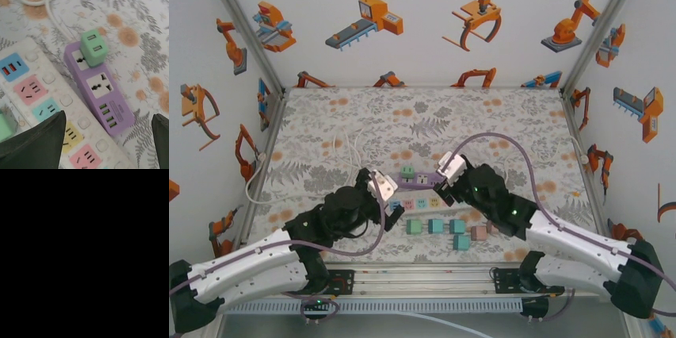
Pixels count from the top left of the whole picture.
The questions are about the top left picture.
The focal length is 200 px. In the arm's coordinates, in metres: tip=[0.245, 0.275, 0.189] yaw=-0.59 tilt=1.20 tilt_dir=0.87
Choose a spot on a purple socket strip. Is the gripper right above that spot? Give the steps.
Purple socket strip: at (100, 92)
Spot straight below the gripper: (81, 135)
Offset right in the picture ≈ 0.026 m
Offset up in the picture ≈ 0.066 m
Picture right, in the arm's axes = (cos(yaw), sin(yaw)) = (cos(-0.59), sin(-0.59)) = (0.831, -0.556)
Picture up, in the arm's axes = (-sin(yaw), cos(yaw)) = (0.556, 0.831)
Move = offset right · picture right + offset up · picture up = 0.026 · (0.831, -0.556) + 0.066 · (0.556, 0.831) = (0.058, 0.040) m
Goal = tip + move = (0.245, 0.275) + (0.058, 0.040) = (0.303, 0.315) m
Length of the move = √(0.058² + 0.040²) = 0.070 m
Lined up (within 0.02 m)? 0.070 ≥ 0.02, so no
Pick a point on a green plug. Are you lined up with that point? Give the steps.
Green plug: at (95, 47)
Spot straight below the gripper: (81, 135)
Offset right in the picture ≈ 0.007 m
Offset up in the picture ≈ 0.115 m
Picture right, in the arm's axes = (cos(yaw), sin(yaw)) = (cos(-0.59), sin(-0.59)) = (0.831, -0.556)
Picture up, in the arm's axes = (-sin(yaw), cos(yaw)) = (0.556, 0.831)
Move = offset right · picture right + offset up · picture up = 0.007 · (0.831, -0.556) + 0.115 · (0.556, 0.831) = (0.070, 0.092) m
Goal = tip + move = (0.245, 0.275) + (0.070, 0.092) = (0.315, 0.367) m
Length of the move = √(0.070² + 0.092²) = 0.116 m
Lined up (within 0.02 m)? 0.116 ≥ 0.02, so no
